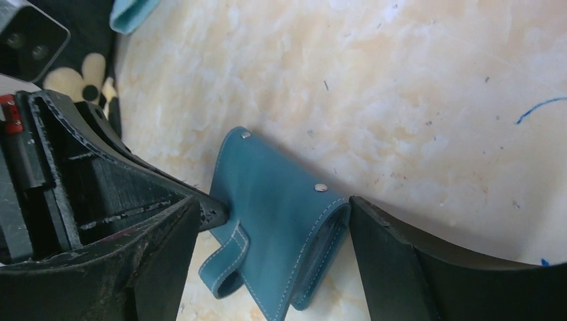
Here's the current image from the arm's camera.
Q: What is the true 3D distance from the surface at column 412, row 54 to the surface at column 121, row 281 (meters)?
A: ~0.157 meters
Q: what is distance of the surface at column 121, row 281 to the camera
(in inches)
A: ~2.9 inches
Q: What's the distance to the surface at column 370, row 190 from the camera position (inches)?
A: ~5.9 inches
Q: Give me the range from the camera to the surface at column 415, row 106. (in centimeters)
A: ~14.2 centimeters
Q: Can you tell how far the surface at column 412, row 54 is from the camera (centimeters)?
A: ~14.8 centimeters
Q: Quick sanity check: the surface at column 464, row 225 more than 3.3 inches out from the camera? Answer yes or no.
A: yes
